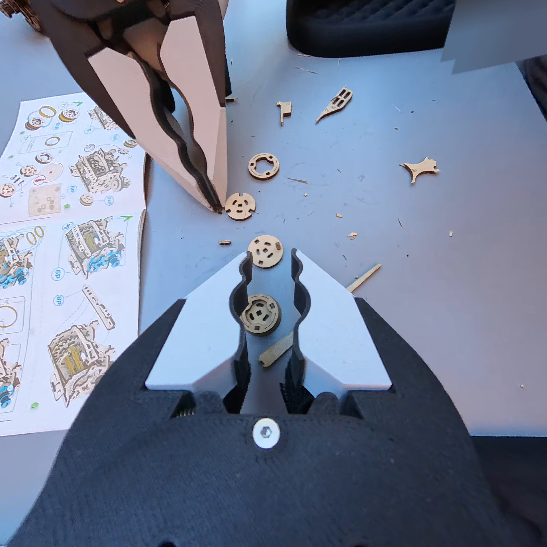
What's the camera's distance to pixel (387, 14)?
212 millimetres.
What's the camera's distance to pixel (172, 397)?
61 millimetres.
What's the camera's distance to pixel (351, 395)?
62 millimetres.
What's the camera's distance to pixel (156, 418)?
56 millimetres.
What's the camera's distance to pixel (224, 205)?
181 millimetres.
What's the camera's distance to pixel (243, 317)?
150 millimetres.
